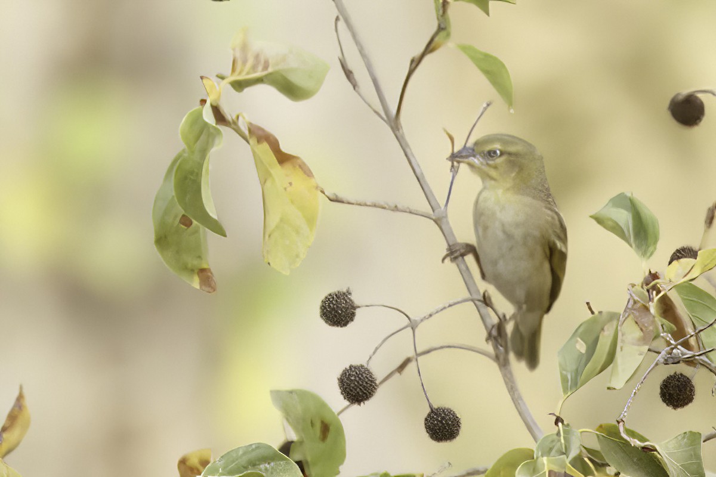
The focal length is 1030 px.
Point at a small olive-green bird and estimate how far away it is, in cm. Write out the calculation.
Pixel: (516, 233)
Edges: (499, 135), (536, 366)
Apparent span = sqrt((536 - 499)**2 + (366 - 135)**2) = 234 px
True span ~ 12.2 cm
Distance from the camera = focal length * true span / apparent span = 1030 * 12.2 / 234 = 53.7 cm
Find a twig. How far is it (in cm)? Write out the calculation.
Pixel: (423, 353)
Edges: (336, 413), (489, 352)
Apparent span = sqrt((489 - 336)**2 + (413 - 352)**2) = 165 px
True span ~ 7.5 cm
Distance from the camera = focal length * true span / apparent span = 1030 * 7.5 / 165 = 46.8 cm
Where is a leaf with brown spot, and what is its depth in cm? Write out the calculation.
Pixel: (283, 201)
Edges: (268, 131), (295, 266)
Apparent span = sqrt((295 - 268)**2 + (266 - 131)**2) = 138 px
True span ~ 5.5 cm
Distance from the camera = focal length * true span / apparent span = 1030 * 5.5 / 138 = 41.1 cm
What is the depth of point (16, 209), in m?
0.649
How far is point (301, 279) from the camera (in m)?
0.654
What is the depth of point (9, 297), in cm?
65.3
